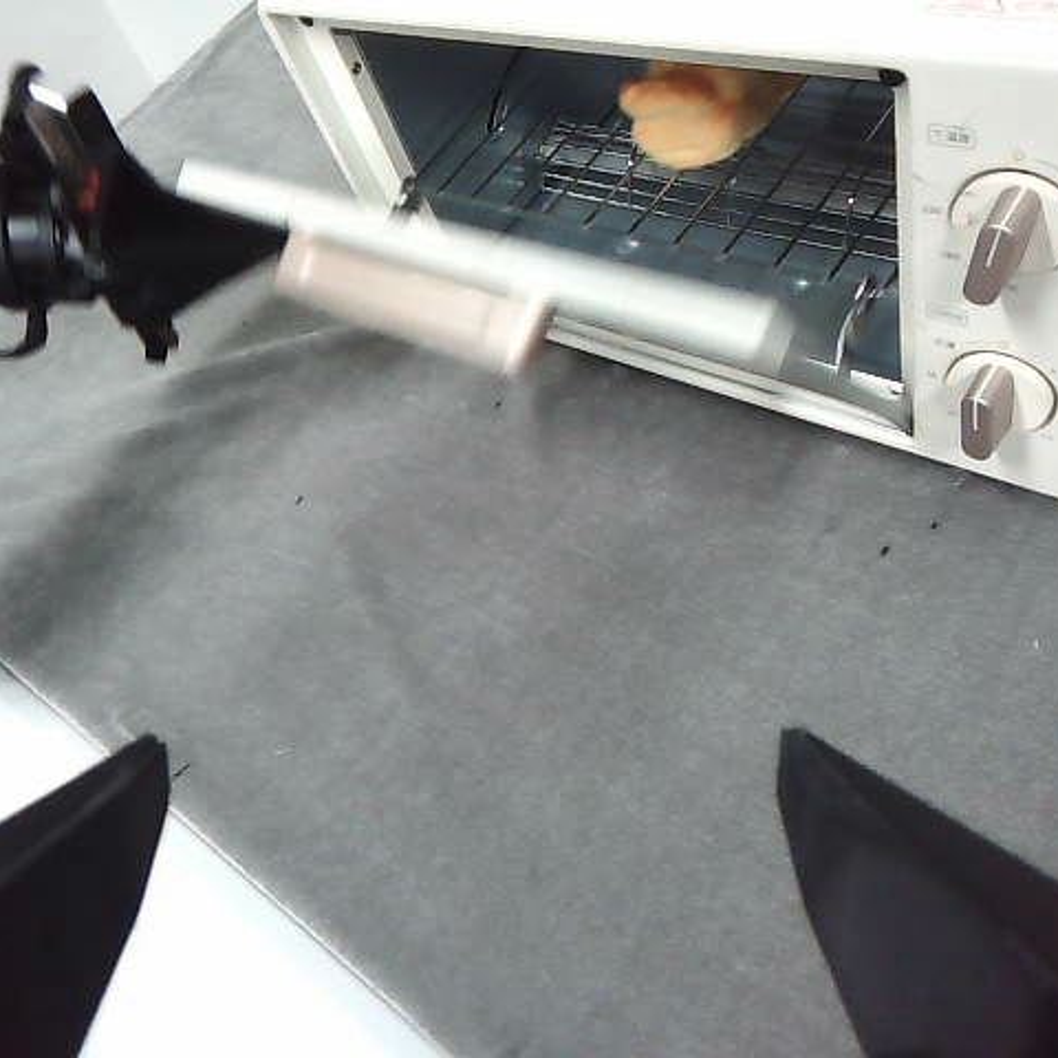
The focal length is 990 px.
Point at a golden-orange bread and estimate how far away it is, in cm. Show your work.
Location: (697, 111)
Edges: (622, 108), (765, 123)
Span in pixels = sqrt((765 - 622)^2 + (123 - 108)^2) = 144 px
Real span ≈ 5.6 cm
Distance = focal length * real span / span in pixels = 990 * 5.6 / 144 = 38.5 cm
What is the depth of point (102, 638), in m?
0.53
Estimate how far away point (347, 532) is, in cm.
51.6
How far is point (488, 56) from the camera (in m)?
0.52
